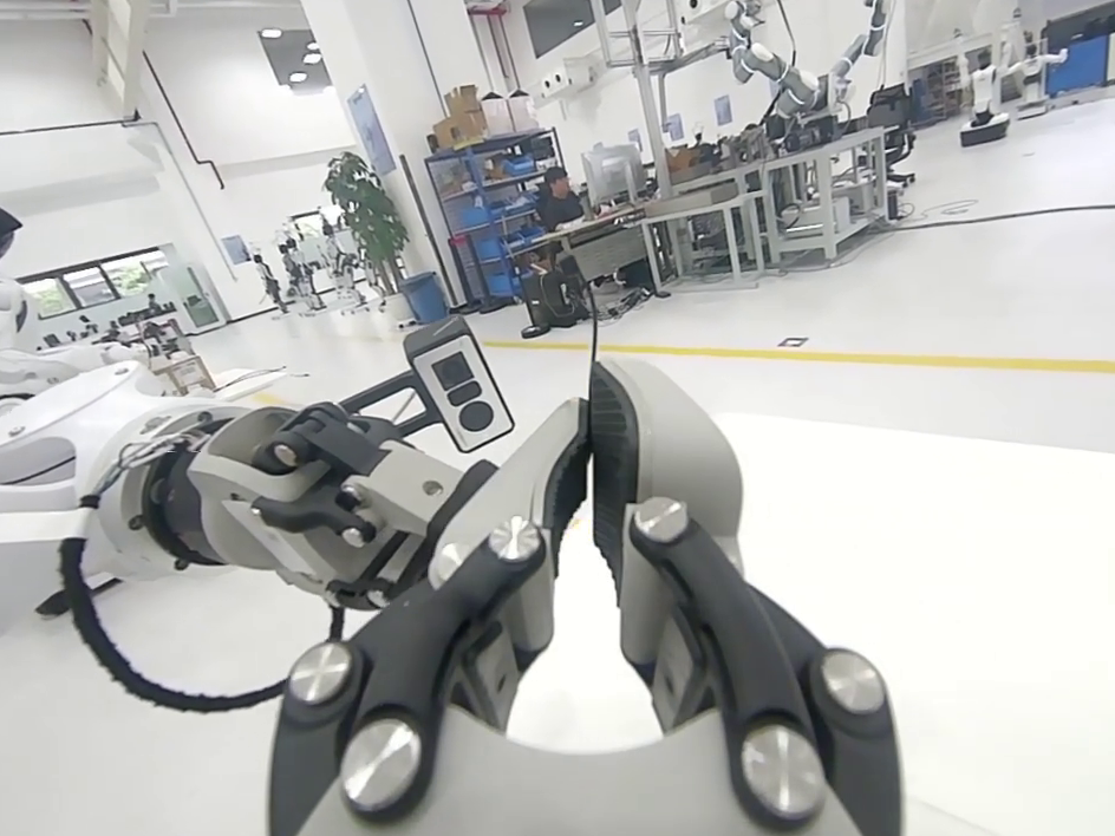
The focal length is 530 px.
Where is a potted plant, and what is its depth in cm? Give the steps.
Location: (370, 215)
Edges: (337, 157), (402, 276)
Apparent size = √((402 - 337)² + (276 - 157)²) = 136 px
Physical size ≈ 134.8 cm
Depth = focal length × physical size / apparent size = 530 × 134.8 / 136 = 525.3 cm
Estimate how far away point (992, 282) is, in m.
2.692
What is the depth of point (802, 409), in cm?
209.4
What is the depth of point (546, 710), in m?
0.391
